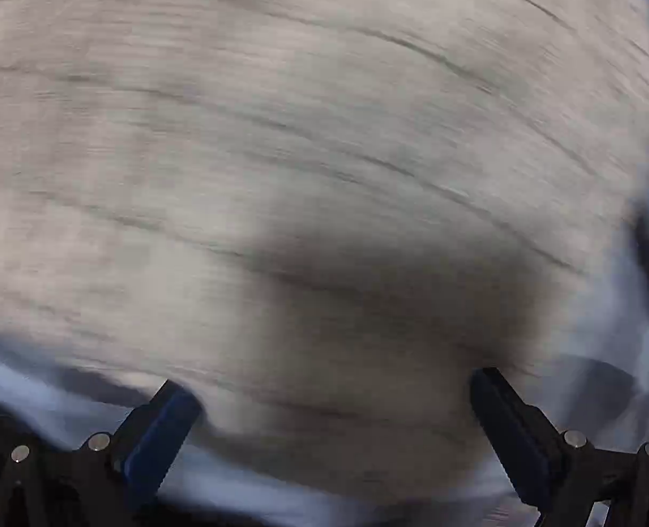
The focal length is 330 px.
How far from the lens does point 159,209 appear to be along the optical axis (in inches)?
3.69

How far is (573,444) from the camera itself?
58 millimetres

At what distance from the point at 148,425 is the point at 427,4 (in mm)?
157

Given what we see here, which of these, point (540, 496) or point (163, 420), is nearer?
point (540, 496)

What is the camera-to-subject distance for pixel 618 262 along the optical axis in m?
0.109

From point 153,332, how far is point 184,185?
5.2 centimetres

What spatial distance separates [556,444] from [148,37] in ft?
0.557

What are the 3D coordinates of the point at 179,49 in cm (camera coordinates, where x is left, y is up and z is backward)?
(4.6, 6.7, -8.1)

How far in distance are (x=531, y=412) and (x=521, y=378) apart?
4.9cm

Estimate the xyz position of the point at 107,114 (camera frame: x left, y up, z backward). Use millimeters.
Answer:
(71, 49, -83)

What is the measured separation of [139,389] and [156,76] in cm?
11.4

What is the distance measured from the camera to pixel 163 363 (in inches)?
4.24

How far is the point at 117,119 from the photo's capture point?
8.4 centimetres

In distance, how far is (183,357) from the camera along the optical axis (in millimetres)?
107

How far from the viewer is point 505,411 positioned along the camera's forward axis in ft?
0.275

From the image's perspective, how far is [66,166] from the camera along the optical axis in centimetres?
8.5

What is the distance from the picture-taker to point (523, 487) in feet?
0.204

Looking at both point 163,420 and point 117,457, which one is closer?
point 117,457

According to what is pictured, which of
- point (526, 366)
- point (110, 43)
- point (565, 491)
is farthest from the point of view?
point (526, 366)

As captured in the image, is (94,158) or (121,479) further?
(94,158)

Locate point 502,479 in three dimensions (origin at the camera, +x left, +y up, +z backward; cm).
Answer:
(-10.0, -12.1, -13.7)

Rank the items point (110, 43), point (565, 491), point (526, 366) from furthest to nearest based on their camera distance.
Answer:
point (526, 366) > point (110, 43) > point (565, 491)

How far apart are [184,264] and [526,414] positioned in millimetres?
116
